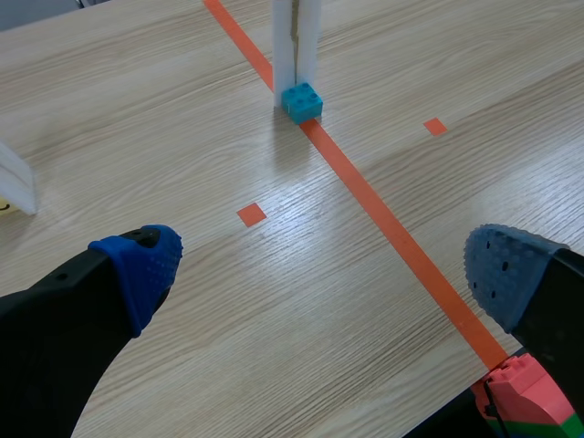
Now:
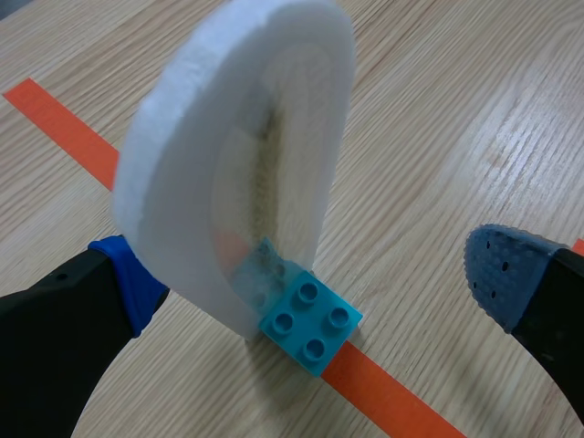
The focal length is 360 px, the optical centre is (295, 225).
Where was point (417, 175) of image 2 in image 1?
[372, 63]
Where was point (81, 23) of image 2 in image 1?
out of view
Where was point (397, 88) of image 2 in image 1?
[381, 29]
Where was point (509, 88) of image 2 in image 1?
[436, 43]
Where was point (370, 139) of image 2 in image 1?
[357, 44]
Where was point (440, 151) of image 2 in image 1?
[388, 57]
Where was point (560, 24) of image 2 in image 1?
[479, 25]
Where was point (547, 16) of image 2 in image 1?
[475, 20]
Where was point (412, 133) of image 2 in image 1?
[378, 48]
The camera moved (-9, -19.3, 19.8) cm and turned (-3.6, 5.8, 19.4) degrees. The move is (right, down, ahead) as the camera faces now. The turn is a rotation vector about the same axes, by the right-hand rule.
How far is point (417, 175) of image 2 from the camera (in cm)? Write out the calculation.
In image 1: (372, 63)
Lens distortion: small
With the camera's turn undone = (372, 63) rotated by (3.6, -5.8, -19.4) degrees = (274, 26)
Disparity in y = 26 - 175 = -149 px
Pixels from centre = 26 - 225 = -199 px
Depth = (focal length * move down - pixels from centre * move ahead) / disparity = (360 * (-19.3) - (-199) * 19.8) / (-149) = (-6948 - (-3940.2)) / (-149) = -3007.8 / (-149) = 20.2 cm
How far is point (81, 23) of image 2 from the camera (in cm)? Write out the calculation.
In image 1: out of view, so can't triangulate
Estimated depth ≈ 25.5 cm
